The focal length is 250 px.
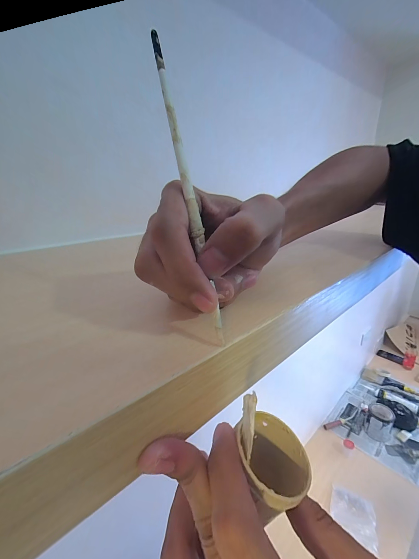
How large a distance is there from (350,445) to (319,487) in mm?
216

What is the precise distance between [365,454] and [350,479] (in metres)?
0.13

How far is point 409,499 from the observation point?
950 millimetres

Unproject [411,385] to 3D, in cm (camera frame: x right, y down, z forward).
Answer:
(115.1, 60.7, 140.4)

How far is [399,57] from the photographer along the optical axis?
0.76 metres

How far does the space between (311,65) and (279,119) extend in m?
0.21

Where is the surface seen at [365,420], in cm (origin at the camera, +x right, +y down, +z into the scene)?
(77.8, 70.4, 122.7)

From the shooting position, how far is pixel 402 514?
920mm

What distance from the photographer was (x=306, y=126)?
2.806 feet

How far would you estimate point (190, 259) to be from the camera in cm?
11.6

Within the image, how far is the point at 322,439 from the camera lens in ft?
3.85

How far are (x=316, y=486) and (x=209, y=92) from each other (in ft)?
4.58

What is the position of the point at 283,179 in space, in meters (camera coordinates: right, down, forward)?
(0.326, -0.443, 1.090)

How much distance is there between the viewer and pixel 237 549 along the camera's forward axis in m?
0.08

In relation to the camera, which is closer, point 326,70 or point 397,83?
point 326,70

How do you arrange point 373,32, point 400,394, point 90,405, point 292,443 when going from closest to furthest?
point 90,405 < point 292,443 < point 373,32 < point 400,394

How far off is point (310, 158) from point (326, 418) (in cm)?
126.7

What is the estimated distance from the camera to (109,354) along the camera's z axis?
0.388 ft

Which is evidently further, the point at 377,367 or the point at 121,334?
the point at 377,367

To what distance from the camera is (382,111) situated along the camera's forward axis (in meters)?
0.93

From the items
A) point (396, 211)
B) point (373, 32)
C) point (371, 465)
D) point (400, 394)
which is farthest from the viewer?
point (400, 394)

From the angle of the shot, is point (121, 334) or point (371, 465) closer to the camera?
point (121, 334)
